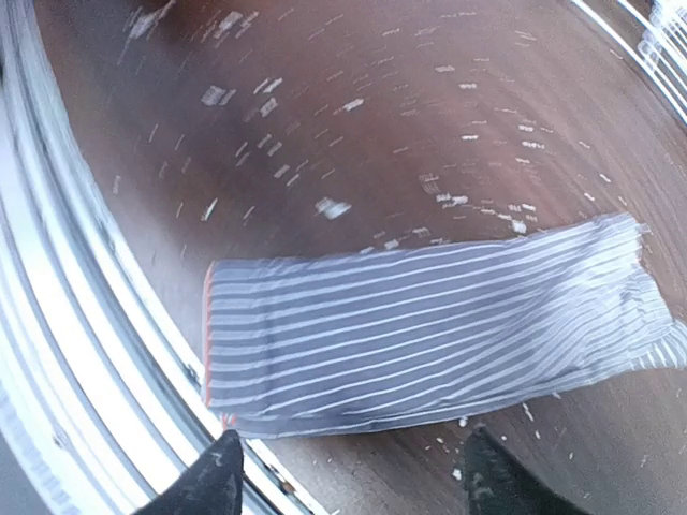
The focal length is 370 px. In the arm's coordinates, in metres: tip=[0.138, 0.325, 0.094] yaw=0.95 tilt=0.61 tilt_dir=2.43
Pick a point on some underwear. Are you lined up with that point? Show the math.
Underwear: pixel (430, 333)
Spot straight below the gripper: (344, 400)
Error right in the image ≈ 0.045 m
Error up in the image ≈ 0.031 m
Image right, in the arm's axes = (cos(yaw), sin(yaw)) = (cos(0.95), sin(0.95)) = (0.582, 0.813)
Image up, in the arm's axes = (-sin(yaw), cos(yaw)) = (-0.813, 0.582)
Move = error right × image right + error up × image up = 0.045 × (0.582, 0.813) + 0.031 × (-0.813, 0.582) = (0.001, 0.055) m
New position = tip + move = (0.138, 0.325) + (0.001, 0.055) = (0.139, 0.380) m
Length of the move = √(0.001² + 0.055²) = 0.055 m
Lined up (within 0.02 m)? 0.055 ≥ 0.02, so no
